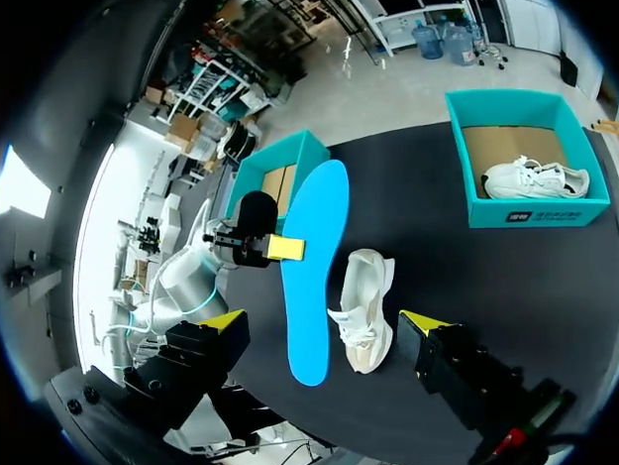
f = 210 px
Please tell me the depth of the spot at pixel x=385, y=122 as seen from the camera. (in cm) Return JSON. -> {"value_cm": 153.9}
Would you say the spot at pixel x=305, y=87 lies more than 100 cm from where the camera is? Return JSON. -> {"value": true}
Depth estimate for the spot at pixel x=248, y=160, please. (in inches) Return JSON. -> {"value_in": 31.9}
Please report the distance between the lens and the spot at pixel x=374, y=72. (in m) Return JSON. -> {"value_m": 1.807}
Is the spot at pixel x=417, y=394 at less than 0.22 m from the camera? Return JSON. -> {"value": false}
